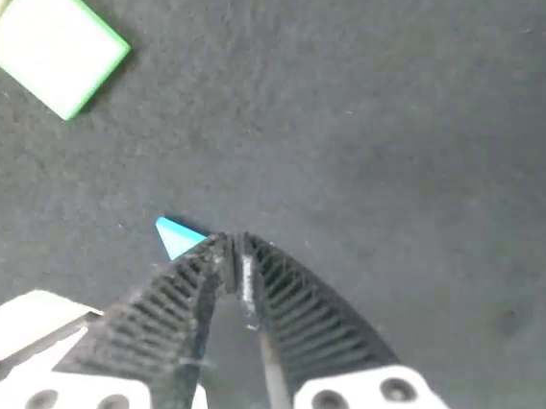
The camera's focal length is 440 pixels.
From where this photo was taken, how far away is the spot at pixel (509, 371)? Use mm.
246 mm.

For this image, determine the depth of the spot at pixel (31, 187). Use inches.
7.2 in.

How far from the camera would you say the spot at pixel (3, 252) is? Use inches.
7.7 in.

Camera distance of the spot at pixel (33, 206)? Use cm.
18.7 cm.

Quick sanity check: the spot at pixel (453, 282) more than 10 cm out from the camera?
Yes.

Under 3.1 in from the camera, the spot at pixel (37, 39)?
No.

